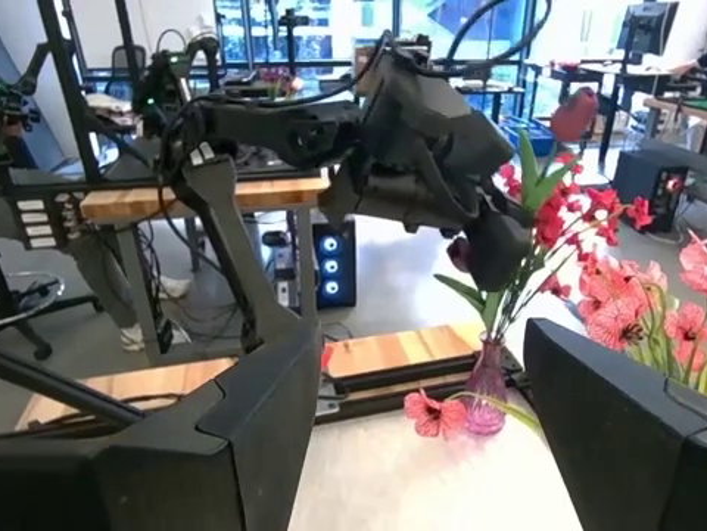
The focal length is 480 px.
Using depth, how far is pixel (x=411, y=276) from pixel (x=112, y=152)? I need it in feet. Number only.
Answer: 5.4
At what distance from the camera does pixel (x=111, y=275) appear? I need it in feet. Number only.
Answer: 5.9
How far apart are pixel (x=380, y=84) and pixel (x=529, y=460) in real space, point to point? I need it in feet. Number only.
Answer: 1.7
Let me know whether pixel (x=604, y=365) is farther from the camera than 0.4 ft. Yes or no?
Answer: no
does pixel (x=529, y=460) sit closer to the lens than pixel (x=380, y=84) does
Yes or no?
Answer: no
